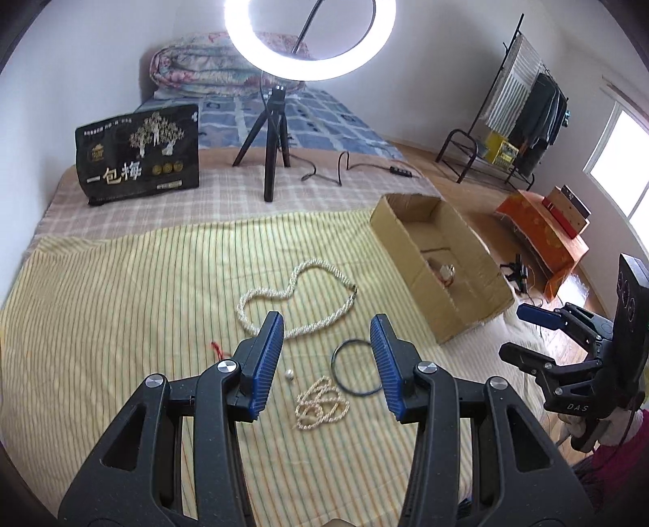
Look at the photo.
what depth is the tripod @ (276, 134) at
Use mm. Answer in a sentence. The camera is separated from the tripod @ (276, 134) by 381 mm.
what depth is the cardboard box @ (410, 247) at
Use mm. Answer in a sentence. The camera is separated from the cardboard box @ (410, 247) by 342 mm.
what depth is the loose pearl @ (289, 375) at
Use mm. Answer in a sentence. The camera is separated from the loose pearl @ (289, 375) by 232 mm.
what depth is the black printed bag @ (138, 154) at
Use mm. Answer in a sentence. The camera is separated from the black printed bag @ (138, 154) by 298 mm.
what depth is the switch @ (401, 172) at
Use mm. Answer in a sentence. The camera is separated from the switch @ (401, 172) by 636 mm.
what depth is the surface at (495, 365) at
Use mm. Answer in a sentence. The camera is separated from the surface at (495, 365) by 301 mm.
